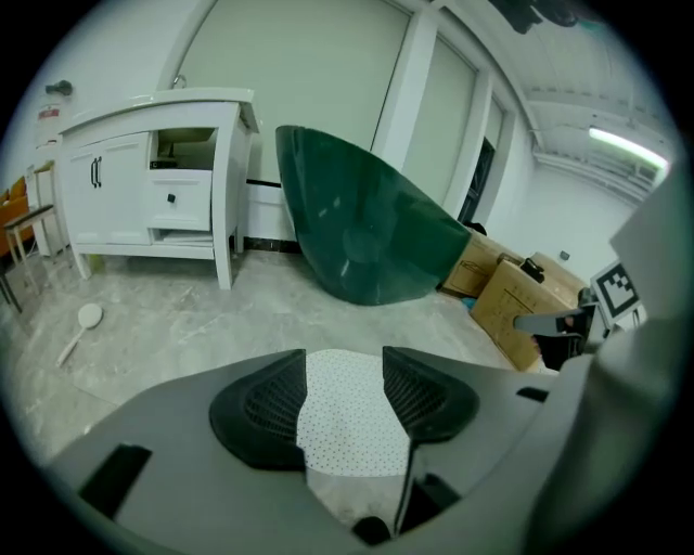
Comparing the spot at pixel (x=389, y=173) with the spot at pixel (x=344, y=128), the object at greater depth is the spot at pixel (x=344, y=128).
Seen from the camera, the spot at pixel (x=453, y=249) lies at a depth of 80.9 centimetres.
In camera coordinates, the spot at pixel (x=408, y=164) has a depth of 121.2 centimetres.
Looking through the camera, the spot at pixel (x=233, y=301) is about 60.6 centimetres away.
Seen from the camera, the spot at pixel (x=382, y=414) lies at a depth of 37.5 centimetres.
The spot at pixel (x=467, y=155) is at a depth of 124.4 centimetres.
